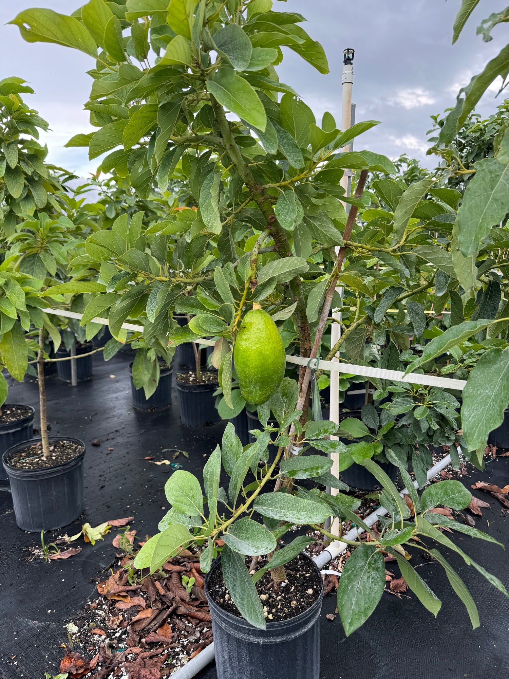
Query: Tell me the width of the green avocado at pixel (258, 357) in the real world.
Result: around 0.08 m
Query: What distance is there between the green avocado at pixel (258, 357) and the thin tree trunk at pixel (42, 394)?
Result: around 1.40 m
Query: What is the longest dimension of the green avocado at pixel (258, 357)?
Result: around 0.15 m
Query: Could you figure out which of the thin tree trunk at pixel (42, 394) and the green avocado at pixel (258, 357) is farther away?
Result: the thin tree trunk
